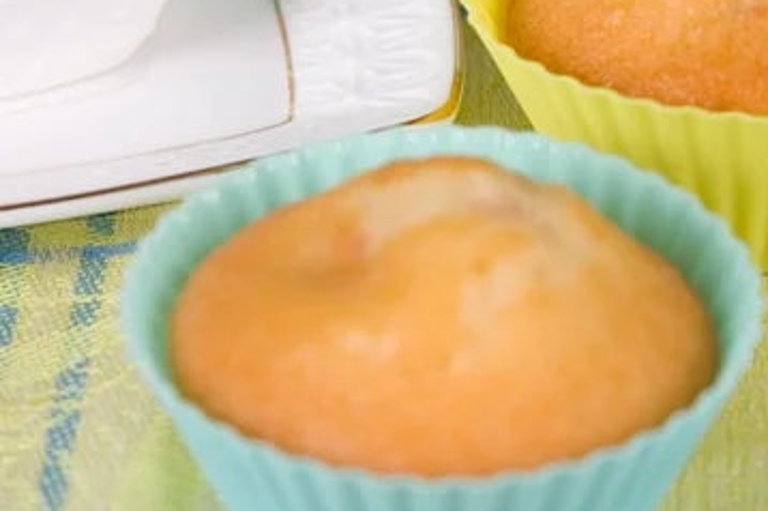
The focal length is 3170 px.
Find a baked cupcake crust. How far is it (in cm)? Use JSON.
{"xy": [440, 325], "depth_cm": 35.6}
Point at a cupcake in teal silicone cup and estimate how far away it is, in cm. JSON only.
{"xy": [440, 366], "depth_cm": 35.4}
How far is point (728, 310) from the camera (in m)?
0.372
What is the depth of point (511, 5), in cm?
43.4
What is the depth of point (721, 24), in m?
0.412
